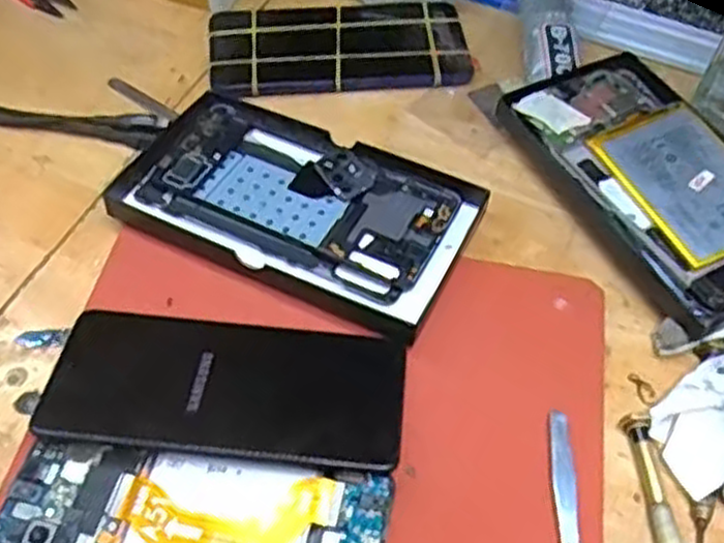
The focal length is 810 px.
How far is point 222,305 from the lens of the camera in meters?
0.389

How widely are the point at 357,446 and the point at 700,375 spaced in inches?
6.51

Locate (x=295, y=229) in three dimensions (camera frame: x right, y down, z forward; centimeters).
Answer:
(-3.5, -2.2, 42.3)

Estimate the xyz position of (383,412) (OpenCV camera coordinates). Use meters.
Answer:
(0.009, 0.061, 0.355)

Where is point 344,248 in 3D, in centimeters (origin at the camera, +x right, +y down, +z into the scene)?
(-0.9, -1.2, 41.4)

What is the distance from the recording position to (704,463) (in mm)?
362

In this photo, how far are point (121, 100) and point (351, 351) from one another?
9.10 inches

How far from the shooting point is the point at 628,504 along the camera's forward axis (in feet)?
1.161

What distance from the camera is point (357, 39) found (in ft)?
1.682

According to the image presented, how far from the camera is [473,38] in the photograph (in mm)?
521

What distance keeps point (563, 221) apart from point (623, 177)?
0.132 feet

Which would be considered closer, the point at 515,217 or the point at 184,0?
the point at 515,217

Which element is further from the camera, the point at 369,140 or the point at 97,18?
the point at 97,18

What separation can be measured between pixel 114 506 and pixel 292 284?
0.129 m

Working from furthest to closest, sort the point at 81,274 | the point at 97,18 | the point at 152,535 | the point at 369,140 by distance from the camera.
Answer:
the point at 97,18 → the point at 369,140 → the point at 81,274 → the point at 152,535

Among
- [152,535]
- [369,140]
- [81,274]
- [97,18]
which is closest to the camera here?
[152,535]

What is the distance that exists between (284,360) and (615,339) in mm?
165

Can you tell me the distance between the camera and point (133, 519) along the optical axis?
12.93 inches

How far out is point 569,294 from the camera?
0.407 m

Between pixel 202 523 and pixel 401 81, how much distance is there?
0.961 ft

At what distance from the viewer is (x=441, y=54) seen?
505 millimetres

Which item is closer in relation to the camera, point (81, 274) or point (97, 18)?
point (81, 274)

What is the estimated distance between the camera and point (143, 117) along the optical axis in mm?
461
